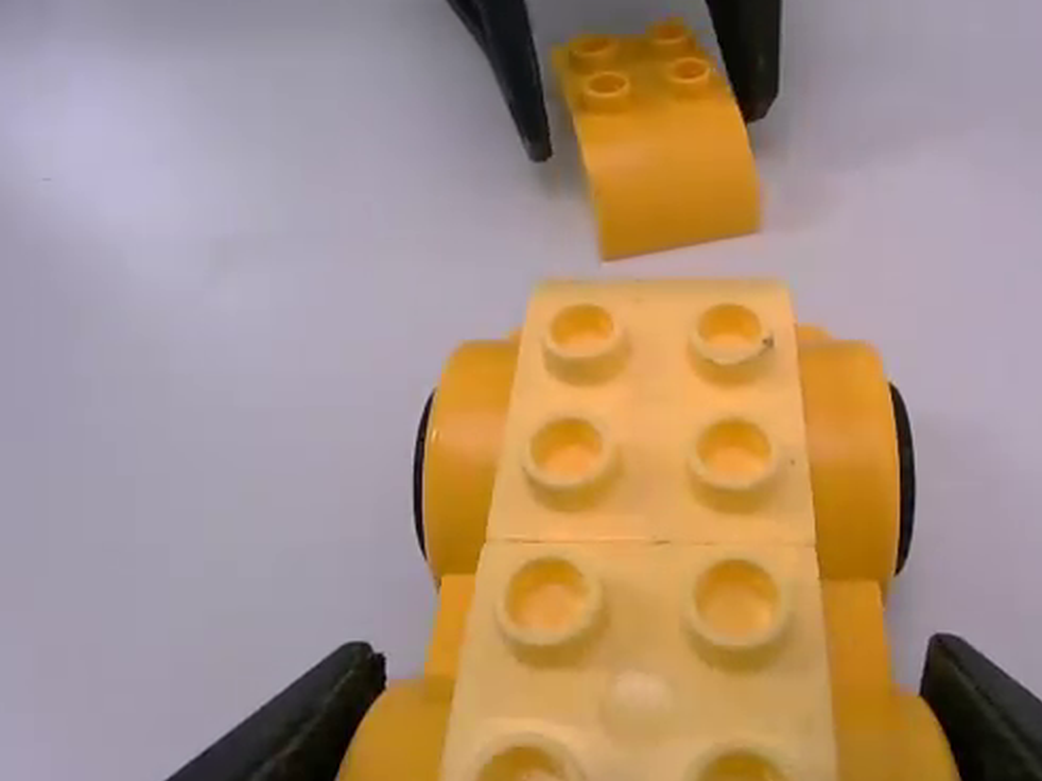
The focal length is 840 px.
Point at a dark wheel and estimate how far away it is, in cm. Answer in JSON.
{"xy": [896, 404], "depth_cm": 10.4}
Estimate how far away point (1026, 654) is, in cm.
10.9
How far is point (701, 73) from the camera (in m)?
0.168
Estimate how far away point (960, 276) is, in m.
0.155
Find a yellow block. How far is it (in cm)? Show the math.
Location: (667, 155)
Endpoints: (582, 155), (738, 116)
Apparent span = sqrt((738 - 582)^2 + (155 - 116)^2) = 161 px
Real span ≈ 3.1 cm
Depth = focal length * real span / apparent span = 840 * 3.1 / 161 = 16.2 cm
